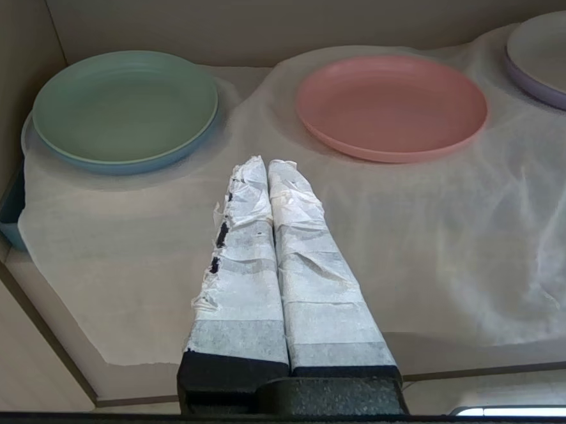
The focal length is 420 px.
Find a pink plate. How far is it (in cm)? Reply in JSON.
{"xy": [388, 106], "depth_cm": 46.1}
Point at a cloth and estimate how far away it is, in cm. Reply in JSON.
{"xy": [485, 234], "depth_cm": 41.2}
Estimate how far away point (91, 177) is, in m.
0.403
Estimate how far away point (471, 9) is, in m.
0.598
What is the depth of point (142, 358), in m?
0.542
